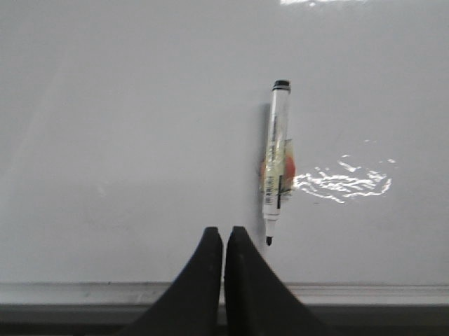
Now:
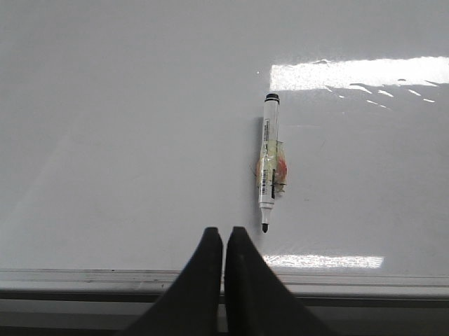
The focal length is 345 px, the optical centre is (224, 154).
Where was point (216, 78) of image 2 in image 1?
[213, 53]
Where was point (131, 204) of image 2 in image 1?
[123, 210]
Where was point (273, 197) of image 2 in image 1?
[278, 207]
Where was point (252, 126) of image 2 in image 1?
[258, 115]
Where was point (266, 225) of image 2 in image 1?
[270, 238]
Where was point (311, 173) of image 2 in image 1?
[323, 173]
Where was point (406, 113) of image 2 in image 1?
[438, 97]
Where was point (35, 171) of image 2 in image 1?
[12, 173]
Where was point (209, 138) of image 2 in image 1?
[206, 131]
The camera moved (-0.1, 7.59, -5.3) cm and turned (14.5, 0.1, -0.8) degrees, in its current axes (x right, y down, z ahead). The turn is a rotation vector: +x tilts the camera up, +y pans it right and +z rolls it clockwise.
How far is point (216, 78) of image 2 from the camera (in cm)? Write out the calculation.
Same point in image 1: (213, 53)
Lens distortion: small
With the camera's turn undone = (213, 53) rotated by (-14.5, -0.1, 0.8) degrees = (214, 143)
Shift in y = 143 - 78 = 65 px
Pixels from centre = 143 - 154 = -11 px
Depth = (focal length · move down - pixels from centre · move ahead) / shift = (345 · 7.59 - (-11) · (-5.3)) / 65 = (2618.55 - 58.3) / 65 = 2560.25 / 65 = 39.4 cm
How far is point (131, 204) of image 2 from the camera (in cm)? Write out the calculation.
Same point in image 1: (123, 210)
Lens distortion: small
With the camera's turn undone = (123, 210) rotated by (-14.5, -0.1, 0.8) degrees = (113, 304)
Shift in y = 304 - 204 = 100 px
Pixels from centre = 304 - 154 = 150 px
Depth = (focal length · move down - pixels from centre · move ahead) / shift = (345 · 7.59 - 150 · (-5.3)) / 100 = (2618.55 - (-795)) / 100 = 3413.55 / 100 = 34.1 cm
